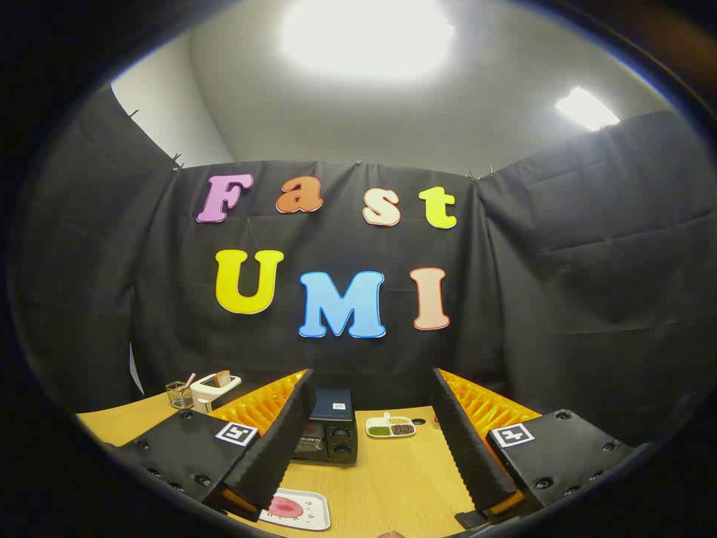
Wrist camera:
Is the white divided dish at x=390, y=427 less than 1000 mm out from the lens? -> yes
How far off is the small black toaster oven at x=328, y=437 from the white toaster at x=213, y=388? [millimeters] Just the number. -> 422
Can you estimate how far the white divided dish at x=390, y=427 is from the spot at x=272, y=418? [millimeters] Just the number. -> 730
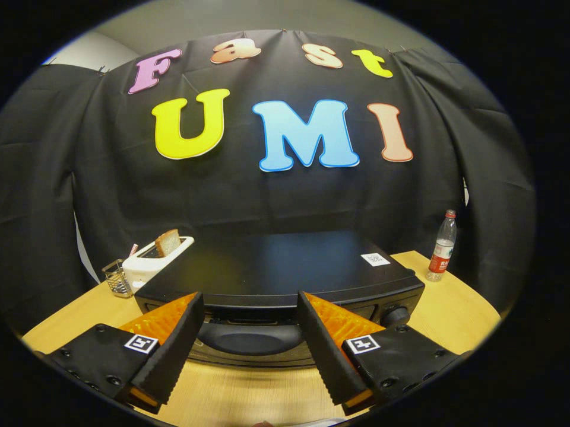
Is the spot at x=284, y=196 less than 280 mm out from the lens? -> no
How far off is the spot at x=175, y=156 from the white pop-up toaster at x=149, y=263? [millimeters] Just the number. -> 486
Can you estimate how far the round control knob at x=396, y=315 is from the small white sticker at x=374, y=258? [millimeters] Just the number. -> 90
